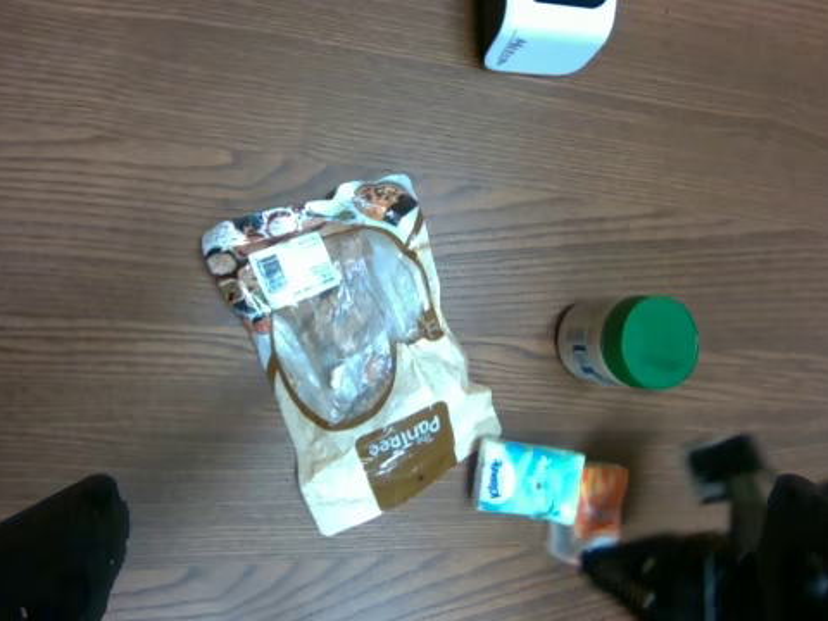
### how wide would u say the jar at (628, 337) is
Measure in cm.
6.0 centimeters.

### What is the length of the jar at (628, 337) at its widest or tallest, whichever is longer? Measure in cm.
9.9 centimeters.

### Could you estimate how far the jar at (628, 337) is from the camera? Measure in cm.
37.4 centimeters.

